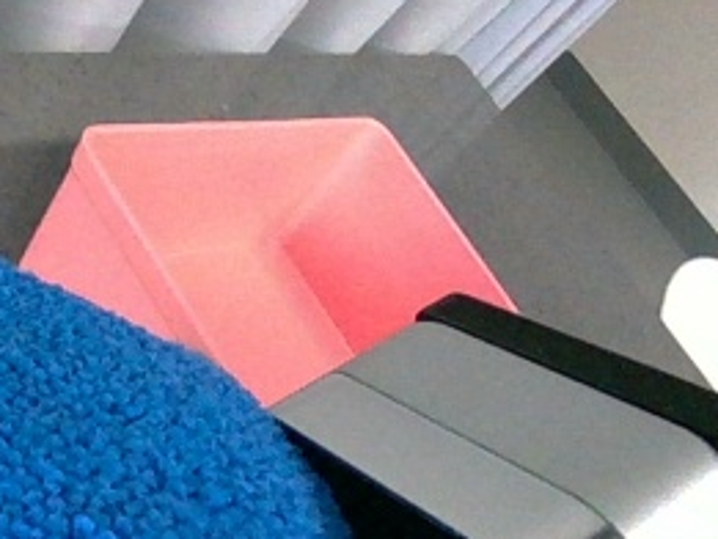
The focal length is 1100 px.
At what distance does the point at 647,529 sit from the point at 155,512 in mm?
53

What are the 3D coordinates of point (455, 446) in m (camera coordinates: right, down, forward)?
(0.009, 0.018, 0.110)

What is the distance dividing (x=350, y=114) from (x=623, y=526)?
84.2 cm

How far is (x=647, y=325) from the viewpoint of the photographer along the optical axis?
1.069 m

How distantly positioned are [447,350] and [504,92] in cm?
108.1

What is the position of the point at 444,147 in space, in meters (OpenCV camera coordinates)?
(0.070, -0.104, 1.021)

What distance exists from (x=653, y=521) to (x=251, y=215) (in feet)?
1.907

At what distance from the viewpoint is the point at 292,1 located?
83.6cm

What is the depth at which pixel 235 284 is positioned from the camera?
673mm

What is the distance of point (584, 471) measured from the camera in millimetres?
109

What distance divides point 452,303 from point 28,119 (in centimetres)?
56.5

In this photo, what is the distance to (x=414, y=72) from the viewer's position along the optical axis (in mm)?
1081

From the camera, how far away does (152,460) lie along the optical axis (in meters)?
0.075

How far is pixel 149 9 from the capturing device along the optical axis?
753 mm

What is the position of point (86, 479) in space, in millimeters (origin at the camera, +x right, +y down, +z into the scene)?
(-18, 14, 72)

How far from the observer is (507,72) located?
1154 millimetres

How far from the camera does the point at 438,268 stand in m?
0.668

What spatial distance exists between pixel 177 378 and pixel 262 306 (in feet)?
1.947

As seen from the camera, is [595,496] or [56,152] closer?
[595,496]
